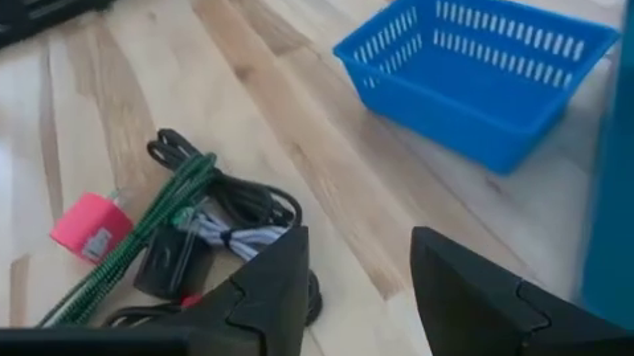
- Compare the depth of the point at (x=573, y=54) and the point at (x=396, y=295); which is closer to the camera? Answer in a sentence.
- Between the point at (x=396, y=295) and the point at (x=573, y=54), the nearer to the camera turns out to be the point at (x=396, y=295).
- What is the distance between the camera and the point at (x=217, y=299)? Answer in a sentence.
- Looking through the camera, the point at (x=217, y=299) is about 67 mm away.
- How far off is the point at (x=217, y=299) from the point at (x=396, y=295)? Reply in plain English.
- Straight-line distance, the point at (x=396, y=295) to the point at (x=217, y=299): 198 mm.
